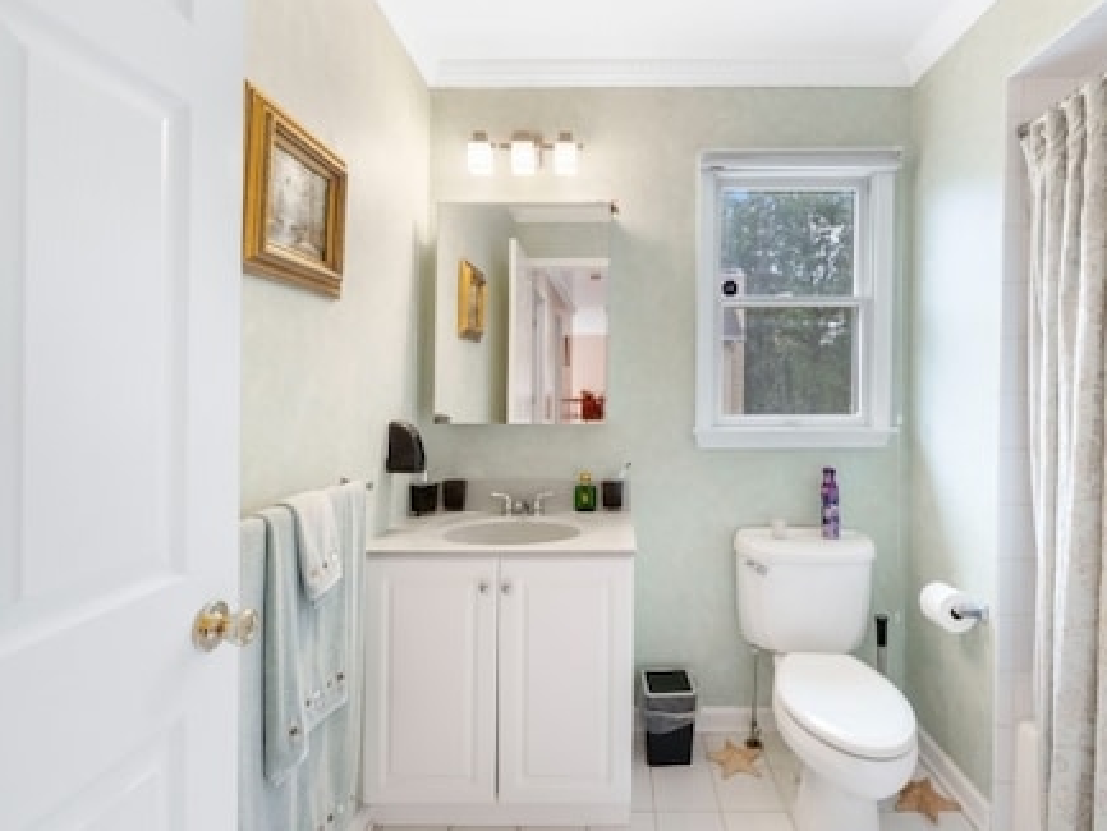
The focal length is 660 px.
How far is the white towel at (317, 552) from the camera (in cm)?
144.8
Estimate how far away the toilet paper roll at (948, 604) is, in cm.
197.7
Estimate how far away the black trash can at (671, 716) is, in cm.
228.3
